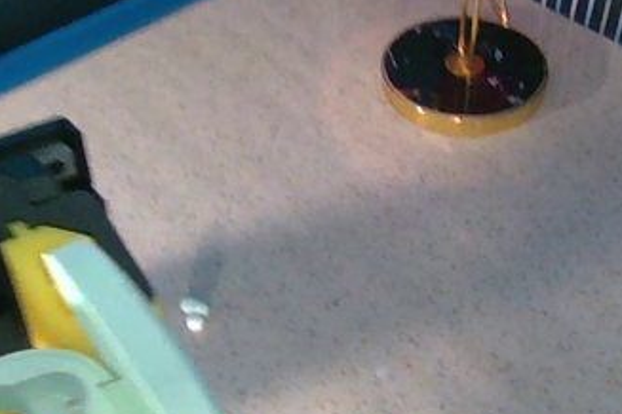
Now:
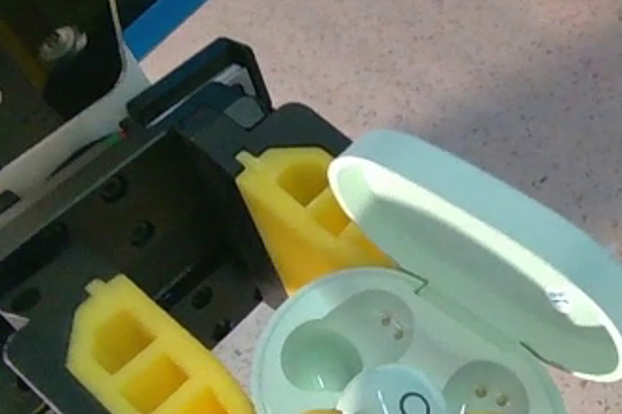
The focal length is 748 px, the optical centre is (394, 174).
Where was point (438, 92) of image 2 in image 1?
[257, 208]
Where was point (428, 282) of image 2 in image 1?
moved
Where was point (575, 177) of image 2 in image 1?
[362, 306]
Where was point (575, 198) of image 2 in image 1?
[359, 323]
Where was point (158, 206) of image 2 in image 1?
moved
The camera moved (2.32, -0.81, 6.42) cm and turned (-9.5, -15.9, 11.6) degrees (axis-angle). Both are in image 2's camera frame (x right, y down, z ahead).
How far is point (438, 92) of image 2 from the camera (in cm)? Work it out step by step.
Match in image 1: (257, 208)
Lens distortion: small
Without the rotation = (257, 208) rotated by (9.5, 15.9, -11.6) degrees = (462, 90)
Parallax in x = 462 - 438 = 24 px
Pixels from centre = 462 - 394 = 68 px
Depth = (focal length · move right - pixels from centre · move ahead) / parallax = (748 · 2.32 - 68 · 6.42) / 24 = (1735.36 - 436.56) / 24 = 1298.8 / 24 = 54.1 cm
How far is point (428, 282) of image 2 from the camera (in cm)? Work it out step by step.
Match in image 1: it moved, so can't triangulate
Estimated depth ≈ 14.5 cm
